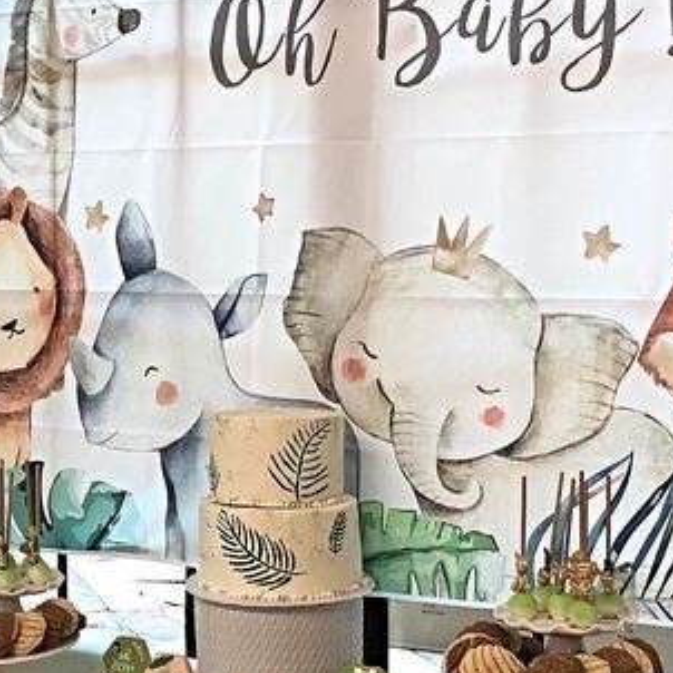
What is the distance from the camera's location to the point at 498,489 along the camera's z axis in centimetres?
230

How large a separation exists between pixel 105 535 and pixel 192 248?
0.49 meters

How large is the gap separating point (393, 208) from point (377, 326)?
0.57 feet

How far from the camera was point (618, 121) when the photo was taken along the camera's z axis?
7.28 ft

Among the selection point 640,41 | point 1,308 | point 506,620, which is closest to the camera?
point 506,620

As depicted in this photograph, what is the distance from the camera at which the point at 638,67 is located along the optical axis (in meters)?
2.20

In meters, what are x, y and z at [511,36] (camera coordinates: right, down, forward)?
(0.24, -0.42, 2.26)

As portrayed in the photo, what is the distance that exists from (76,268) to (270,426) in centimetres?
73

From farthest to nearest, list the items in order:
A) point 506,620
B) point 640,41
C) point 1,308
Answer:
1. point 1,308
2. point 640,41
3. point 506,620

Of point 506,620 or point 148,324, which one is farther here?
point 148,324

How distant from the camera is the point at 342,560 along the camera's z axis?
6.49 ft

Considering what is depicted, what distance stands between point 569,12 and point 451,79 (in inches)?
7.4

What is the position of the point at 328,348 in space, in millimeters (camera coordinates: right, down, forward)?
(-13, 18, 2386)

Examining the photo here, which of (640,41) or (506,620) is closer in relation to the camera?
(506,620)

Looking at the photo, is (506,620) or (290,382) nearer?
(506,620)

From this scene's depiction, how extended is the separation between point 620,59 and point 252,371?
71cm

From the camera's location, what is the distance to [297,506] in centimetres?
195

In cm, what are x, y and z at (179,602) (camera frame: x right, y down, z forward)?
(-28, 48, 284)

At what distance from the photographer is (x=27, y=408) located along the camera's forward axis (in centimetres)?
259

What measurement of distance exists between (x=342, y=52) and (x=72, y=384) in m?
0.69

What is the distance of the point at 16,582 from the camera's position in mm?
2106

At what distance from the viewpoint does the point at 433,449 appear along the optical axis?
7.64ft

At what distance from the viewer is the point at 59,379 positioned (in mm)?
2572
